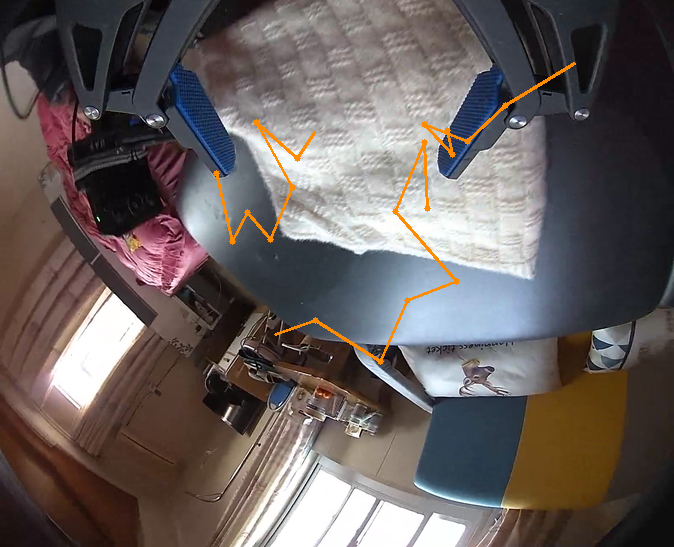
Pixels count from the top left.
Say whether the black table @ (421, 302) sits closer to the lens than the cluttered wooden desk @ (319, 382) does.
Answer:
yes
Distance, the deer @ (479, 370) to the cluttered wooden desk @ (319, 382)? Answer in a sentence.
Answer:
Between the deer @ (479, 370) and the cluttered wooden desk @ (319, 382), the distance is 74.1 cm.
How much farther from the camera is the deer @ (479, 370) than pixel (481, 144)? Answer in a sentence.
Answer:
The depth of the deer @ (479, 370) exceeds that of pixel (481, 144) by 51.0 cm.
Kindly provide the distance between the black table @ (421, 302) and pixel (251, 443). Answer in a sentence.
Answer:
distance from the black table @ (421, 302) to pixel (251, 443) is roughly 210.2 cm
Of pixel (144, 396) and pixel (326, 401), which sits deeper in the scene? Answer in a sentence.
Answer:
Checking pixel (144, 396) against pixel (326, 401), the farther from the camera turns out to be pixel (144, 396).
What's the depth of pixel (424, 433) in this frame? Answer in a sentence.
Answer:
In camera coordinates, pixel (424, 433) has a depth of 96.6 cm.
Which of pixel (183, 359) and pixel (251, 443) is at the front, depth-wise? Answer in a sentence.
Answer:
Looking at pixel (183, 359) and pixel (251, 443), the camera sits closer to pixel (251, 443).
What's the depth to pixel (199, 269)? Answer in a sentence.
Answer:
The distance between the camera and pixel (199, 269) comes out to 226.5 cm.
